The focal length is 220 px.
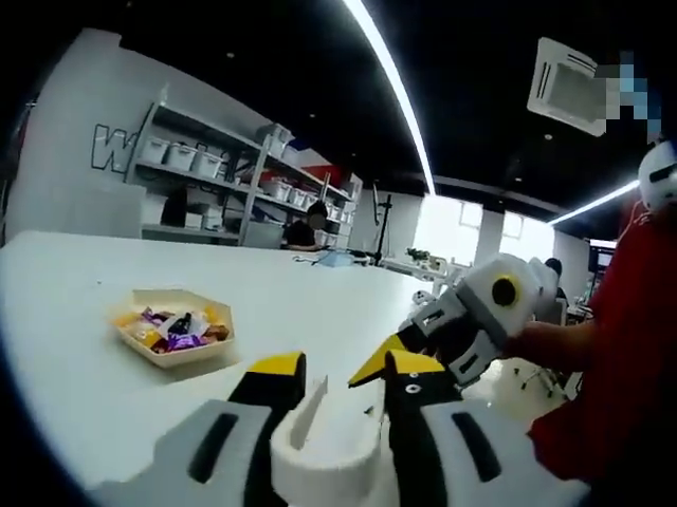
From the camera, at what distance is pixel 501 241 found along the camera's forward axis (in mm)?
4528

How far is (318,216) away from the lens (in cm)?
238.6

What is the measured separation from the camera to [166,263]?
1.764ft

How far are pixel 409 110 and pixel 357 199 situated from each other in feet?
10.048

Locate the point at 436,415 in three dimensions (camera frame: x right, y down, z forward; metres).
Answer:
(0.028, 0.048, 0.049)

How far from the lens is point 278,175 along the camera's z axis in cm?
346.9

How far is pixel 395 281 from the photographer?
1.292 m

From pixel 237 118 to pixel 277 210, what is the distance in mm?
1677

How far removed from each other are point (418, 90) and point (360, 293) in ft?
8.385

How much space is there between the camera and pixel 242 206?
116.38 inches

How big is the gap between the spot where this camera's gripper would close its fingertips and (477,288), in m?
0.123

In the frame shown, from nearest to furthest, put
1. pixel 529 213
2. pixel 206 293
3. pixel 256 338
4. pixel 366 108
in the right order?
pixel 256 338 < pixel 206 293 < pixel 366 108 < pixel 529 213

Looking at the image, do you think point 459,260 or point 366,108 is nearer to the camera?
point 366,108

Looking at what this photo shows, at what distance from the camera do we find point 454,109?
2130 millimetres

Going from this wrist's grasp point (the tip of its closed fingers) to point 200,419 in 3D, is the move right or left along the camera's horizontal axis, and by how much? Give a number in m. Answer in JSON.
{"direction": "left", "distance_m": 0.041}

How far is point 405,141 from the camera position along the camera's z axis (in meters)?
3.442

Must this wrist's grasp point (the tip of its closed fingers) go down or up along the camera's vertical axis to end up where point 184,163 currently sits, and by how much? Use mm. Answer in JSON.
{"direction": "up", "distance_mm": 922}

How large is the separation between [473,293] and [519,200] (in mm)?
5608

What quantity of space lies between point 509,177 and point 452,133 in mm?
1690

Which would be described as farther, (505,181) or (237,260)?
(505,181)

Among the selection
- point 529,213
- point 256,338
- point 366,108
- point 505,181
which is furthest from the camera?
point 529,213

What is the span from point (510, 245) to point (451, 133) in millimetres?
3424

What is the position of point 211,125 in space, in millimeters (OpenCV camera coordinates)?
(-1317, -1297, 1669)

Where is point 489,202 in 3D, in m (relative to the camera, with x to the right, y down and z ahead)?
(3.722, -1.328, 4.667)

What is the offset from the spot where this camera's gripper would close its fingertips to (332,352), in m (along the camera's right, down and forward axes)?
(-0.014, 0.112, 0.222)

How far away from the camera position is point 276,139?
100.55 inches

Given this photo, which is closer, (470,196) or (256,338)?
(256,338)
